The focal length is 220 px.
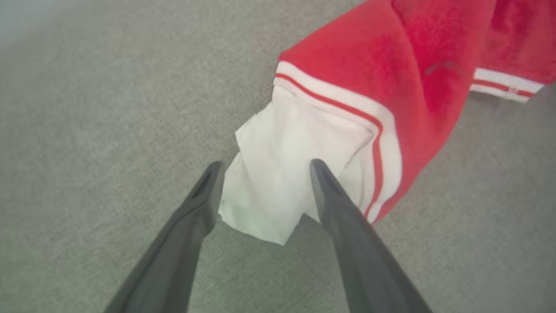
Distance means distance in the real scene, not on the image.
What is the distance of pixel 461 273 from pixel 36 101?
33.1 cm

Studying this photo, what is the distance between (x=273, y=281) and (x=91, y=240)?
116mm

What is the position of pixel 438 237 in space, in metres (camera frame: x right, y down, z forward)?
(0.104, 0.053, 0.140)

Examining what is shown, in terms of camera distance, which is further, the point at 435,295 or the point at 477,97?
the point at 477,97

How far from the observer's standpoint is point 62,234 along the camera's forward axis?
13.3cm

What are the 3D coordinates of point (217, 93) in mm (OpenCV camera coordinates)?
(-44, -46, 155)

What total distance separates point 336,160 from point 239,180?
5.7cm

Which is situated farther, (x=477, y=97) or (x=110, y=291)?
(x=477, y=97)

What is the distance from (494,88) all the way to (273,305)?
198 millimetres

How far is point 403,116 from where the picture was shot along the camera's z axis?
12.4cm

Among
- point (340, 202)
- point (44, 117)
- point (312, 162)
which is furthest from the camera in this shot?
point (44, 117)

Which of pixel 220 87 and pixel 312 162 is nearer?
pixel 312 162

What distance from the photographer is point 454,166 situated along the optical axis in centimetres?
14.8

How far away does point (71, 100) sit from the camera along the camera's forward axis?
155mm

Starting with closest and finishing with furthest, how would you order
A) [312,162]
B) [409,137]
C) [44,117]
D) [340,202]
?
[340,202]
[312,162]
[409,137]
[44,117]

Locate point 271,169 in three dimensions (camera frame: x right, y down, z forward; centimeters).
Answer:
(-0.4, 0.7, 12.2)

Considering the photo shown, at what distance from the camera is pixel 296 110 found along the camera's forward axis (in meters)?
0.131

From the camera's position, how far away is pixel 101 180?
0.140 m

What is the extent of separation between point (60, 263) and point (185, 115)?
12.1 centimetres

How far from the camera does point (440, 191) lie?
0.474 feet

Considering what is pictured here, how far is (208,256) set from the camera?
13.2 centimetres

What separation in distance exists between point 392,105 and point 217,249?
13.6 cm

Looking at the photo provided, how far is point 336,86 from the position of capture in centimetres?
13.4
